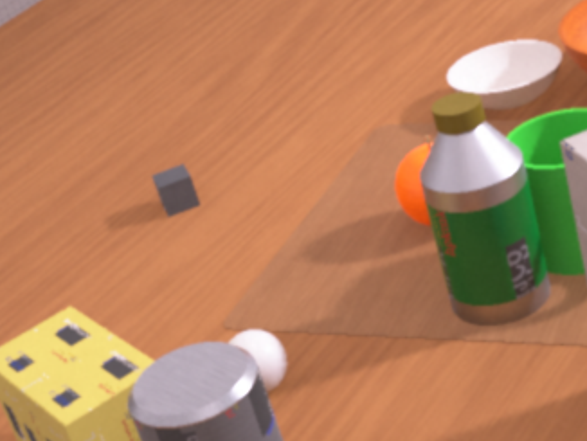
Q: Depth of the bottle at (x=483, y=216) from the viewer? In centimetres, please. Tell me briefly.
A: The bottle at (x=483, y=216) is at a depth of 84.1 centimeters.
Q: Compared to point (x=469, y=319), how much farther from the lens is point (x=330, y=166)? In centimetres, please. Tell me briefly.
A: Measured from the camera, point (x=330, y=166) sits behind point (x=469, y=319) by 24.6 centimeters.
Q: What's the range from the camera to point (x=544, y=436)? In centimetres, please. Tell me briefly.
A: Point (x=544, y=436) appears at a camera distance of 77.6 centimeters.
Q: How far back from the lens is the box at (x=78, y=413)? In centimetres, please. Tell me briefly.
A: Relative to the camera, the box at (x=78, y=413) sits at a depth of 77.7 centimeters.
